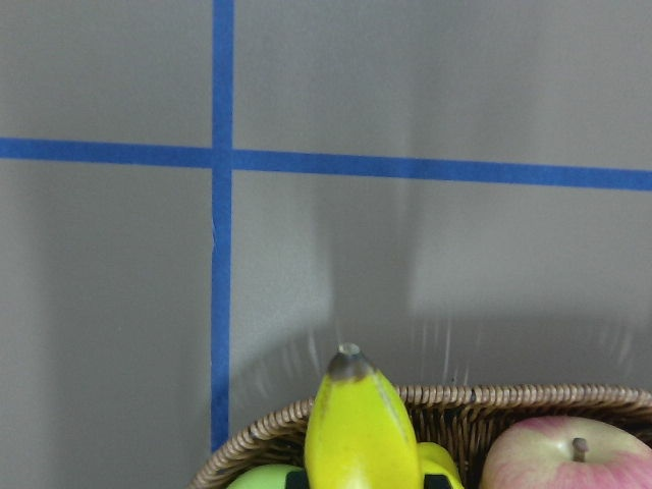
**Question:** What depth would a depth sensor at the camera report for the surface at column 342, row 364? Tell me briefly.
**Answer:** 0.146 m.

**Question:** distance camera the surface at column 97, row 366
Tell me briefly.
**Answer:** Estimated at 0.254 m.

**Question:** Depth estimate for the surface at column 344, row 322, please. Answer in a sentence.
**Answer:** Its depth is about 0.250 m.

**Question:** how far is the surface at column 301, row 307 from the surface at column 335, row 267 in real life
Answer in a sentence.
**Answer:** That's roughly 0.028 m.

**Question:** Report the depth value at the surface at column 497, row 337. Tell me briefly.
**Answer:** Roughly 0.252 m.

